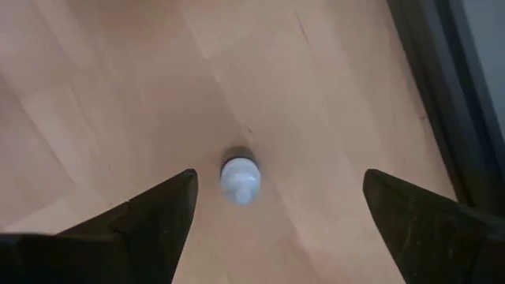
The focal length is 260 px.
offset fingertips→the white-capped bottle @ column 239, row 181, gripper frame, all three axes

1.6 centimeters to the left; 0.2 centimeters up; 0.1 centimeters back

